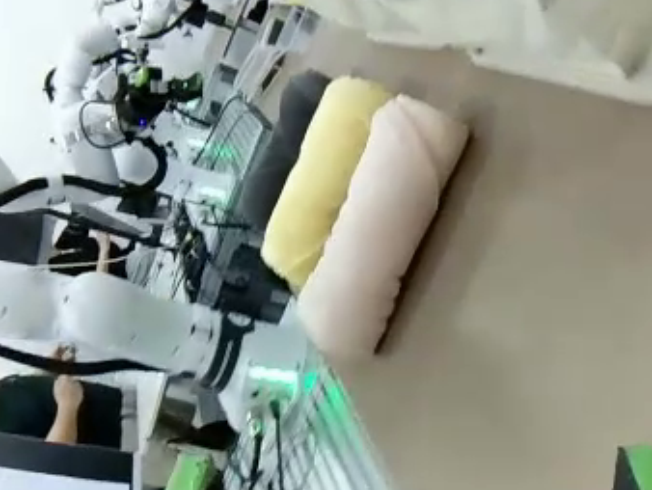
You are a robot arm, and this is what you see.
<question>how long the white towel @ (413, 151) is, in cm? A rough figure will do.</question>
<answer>About 21 centimetres.</answer>
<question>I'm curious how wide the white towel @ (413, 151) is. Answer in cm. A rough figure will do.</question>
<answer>That'd be about 7 centimetres.</answer>
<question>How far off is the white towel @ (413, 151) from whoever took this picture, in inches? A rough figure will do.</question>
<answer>The white towel @ (413, 151) sits about 20 inches away.</answer>
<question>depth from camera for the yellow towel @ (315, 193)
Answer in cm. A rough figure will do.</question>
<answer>68 centimetres from the camera.</answer>
